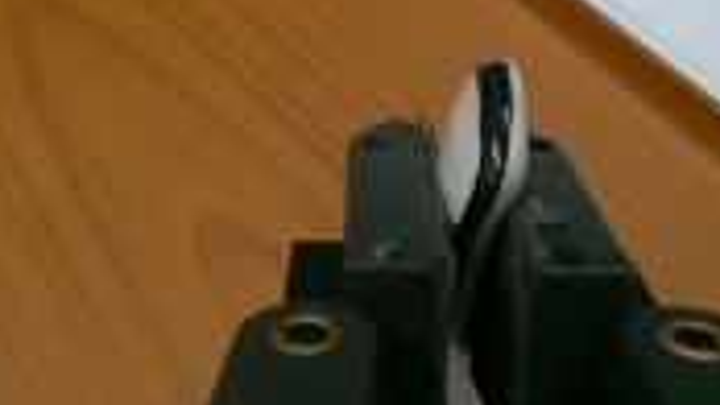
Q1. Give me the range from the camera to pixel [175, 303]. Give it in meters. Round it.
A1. 0.22 m

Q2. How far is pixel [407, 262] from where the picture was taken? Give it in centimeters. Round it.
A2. 8 cm

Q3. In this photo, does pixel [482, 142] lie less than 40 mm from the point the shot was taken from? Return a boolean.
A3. False

